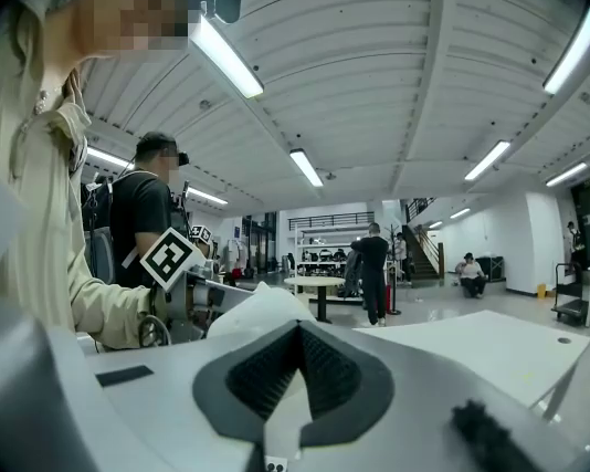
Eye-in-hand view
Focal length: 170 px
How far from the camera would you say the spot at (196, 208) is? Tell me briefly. 4.38 metres or so.
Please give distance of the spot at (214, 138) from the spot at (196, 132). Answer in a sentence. The distance is about 0.29 metres.
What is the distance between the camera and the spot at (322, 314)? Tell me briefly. 2.49 metres.
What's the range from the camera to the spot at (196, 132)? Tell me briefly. Maybe 2.00 metres.
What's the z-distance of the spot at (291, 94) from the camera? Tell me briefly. Around 1.55 metres.
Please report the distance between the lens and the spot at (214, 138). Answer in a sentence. I'd estimate 2.18 metres.
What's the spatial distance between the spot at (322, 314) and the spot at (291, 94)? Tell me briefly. Straight line: 3.04 metres.
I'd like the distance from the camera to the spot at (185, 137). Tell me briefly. Roughly 2.06 metres from the viewpoint.
